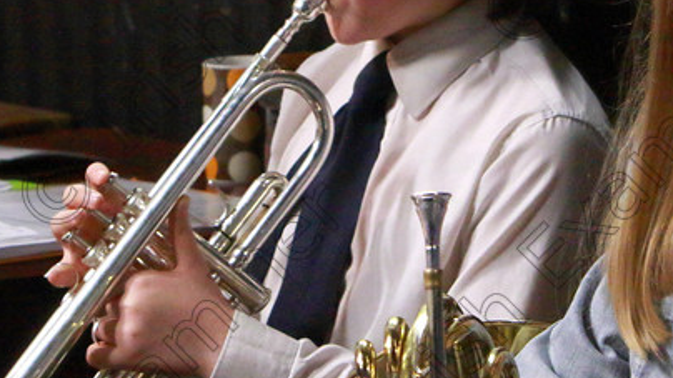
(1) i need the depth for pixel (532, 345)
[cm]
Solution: 243 centimeters
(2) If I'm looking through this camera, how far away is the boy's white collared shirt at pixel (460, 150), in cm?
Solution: 260 centimeters
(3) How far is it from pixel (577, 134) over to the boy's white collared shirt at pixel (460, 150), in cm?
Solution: 11 centimeters
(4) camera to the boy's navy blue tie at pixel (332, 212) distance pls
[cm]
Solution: 266 centimeters
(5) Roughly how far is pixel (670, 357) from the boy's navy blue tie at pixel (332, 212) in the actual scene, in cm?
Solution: 45 centimeters
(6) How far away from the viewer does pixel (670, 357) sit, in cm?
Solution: 232 centimeters
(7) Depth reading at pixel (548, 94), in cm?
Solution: 258 centimeters
